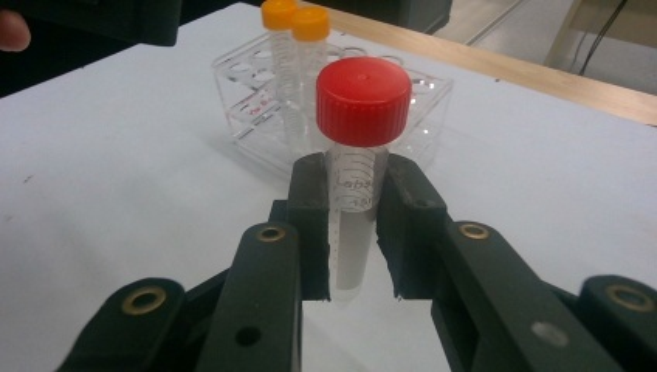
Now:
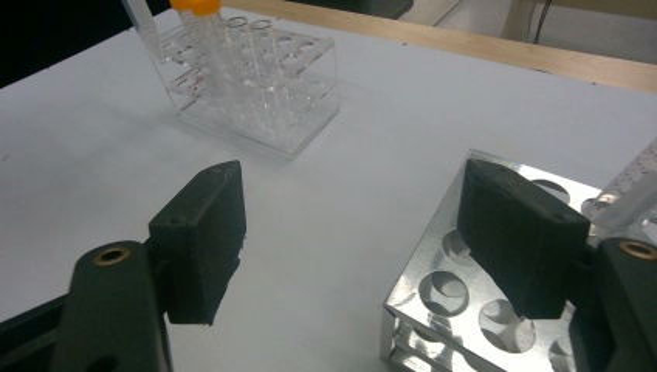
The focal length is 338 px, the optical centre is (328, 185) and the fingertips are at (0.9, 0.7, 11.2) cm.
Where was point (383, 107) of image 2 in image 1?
[487, 162]
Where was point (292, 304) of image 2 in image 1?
out of view
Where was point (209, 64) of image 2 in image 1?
[295, 96]
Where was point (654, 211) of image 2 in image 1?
out of view
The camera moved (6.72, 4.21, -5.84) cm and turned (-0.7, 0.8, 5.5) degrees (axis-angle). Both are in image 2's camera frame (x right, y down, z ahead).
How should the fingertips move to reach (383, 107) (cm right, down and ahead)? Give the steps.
Same point in image 1: (487, 162)
Lens distortion: small
Without the rotation = (487, 162) rotated by (0.7, -0.8, -5.5) degrees = (478, 143)
Disparity in x = 478 - 383 = 95 px
Pixels from centre = 478 - 328 = 150 px
Depth = (focal length * move right - pixels from centre * move ahead) / disparity = (338 * 6.72 - 150 * (-5.84)) / 95 = (2271.36 - (-876)) / 95 = 3147.36 / 95 = 33.1 cm
Right of the camera = (x - centre x) * depth / focal length = (383 - 328) * 33.1 / 338 = 5.4 cm
Down from the camera = (y - centre y) * depth / focal length = (107 - 185) * 33.1 / 338 = -7.6 cm
Offset = (right, down, depth) - fingertips = (5.4, -7.6, 33.1) - (0.9, 0.7, 11.2) = (4.5, -8.3, 21.9) cm
Between the fingers? no
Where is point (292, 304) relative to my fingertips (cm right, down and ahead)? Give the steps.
Same point in image 1: out of view, so can't triangulate
Depth ≈ 20.7 cm
Right of the camera = (x - centre x) * depth / focal length = (292 - 328) * 20.7 / 338 = -2.2 cm
Down from the camera = (y - centre y) * depth / focal length = (304 - 185) * 20.7 / 338 = 7.3 cm
Offset = (right, down, depth) - fingertips = (-2.2, 7.3, 20.7) - (0.9, 0.7, 11.2) = (-3.1, 6.6, 9.5) cm
Between the fingers? no
